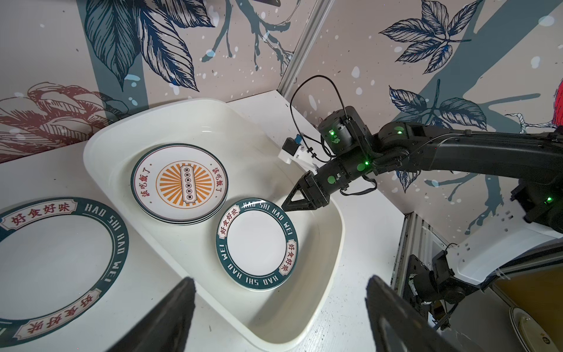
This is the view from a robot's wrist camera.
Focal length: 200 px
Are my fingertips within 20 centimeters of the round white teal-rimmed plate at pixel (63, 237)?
no
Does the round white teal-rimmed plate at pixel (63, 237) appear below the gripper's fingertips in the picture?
no
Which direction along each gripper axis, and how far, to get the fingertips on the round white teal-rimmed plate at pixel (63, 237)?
329 millimeters left, 132 millimeters down, 171 millimeters forward
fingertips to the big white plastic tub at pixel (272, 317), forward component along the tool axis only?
roughly 153 millimeters
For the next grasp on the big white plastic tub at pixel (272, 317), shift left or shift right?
left
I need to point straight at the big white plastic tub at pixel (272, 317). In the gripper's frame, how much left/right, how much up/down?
11 millimeters left, 299 millimeters down
